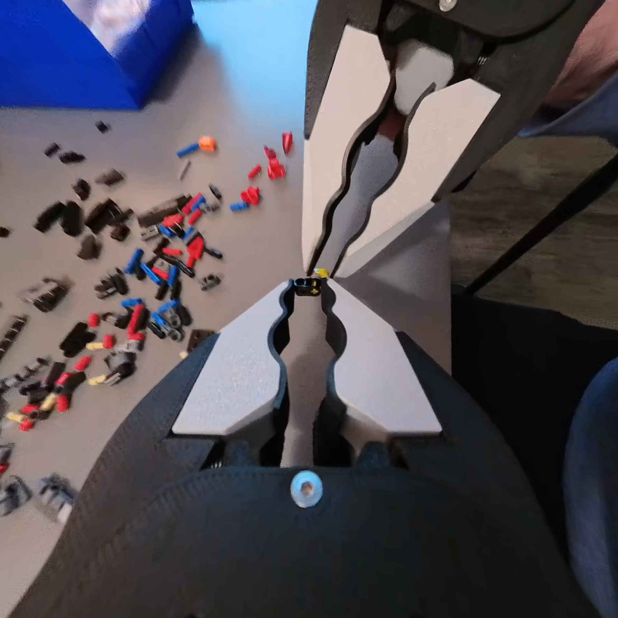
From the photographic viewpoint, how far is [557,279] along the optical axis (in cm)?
93.2

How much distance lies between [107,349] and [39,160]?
249mm

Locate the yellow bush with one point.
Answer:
(323, 272)

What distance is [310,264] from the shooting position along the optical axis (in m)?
0.144

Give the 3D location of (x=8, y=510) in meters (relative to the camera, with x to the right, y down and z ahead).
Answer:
(-0.181, 0.122, 0.157)

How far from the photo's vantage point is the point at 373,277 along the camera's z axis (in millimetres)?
190

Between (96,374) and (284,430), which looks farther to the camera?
(96,374)

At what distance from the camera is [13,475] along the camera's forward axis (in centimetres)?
16.8

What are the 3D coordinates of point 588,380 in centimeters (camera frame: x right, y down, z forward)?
(25.2, 6.5, 23.4)

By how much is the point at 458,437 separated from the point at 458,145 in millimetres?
108

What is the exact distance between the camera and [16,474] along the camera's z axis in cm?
16.8

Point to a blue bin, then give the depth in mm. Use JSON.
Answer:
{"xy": [67, 60], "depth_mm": 245}

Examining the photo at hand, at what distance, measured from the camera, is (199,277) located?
20.6 cm

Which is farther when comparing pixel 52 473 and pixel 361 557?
pixel 52 473

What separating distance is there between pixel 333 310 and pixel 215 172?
0.701ft

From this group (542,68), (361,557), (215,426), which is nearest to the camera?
(361,557)

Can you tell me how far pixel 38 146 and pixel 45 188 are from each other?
0.233ft

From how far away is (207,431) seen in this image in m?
0.063

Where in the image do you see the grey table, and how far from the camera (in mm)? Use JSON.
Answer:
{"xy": [234, 100], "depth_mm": 278}

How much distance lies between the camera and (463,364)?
271mm
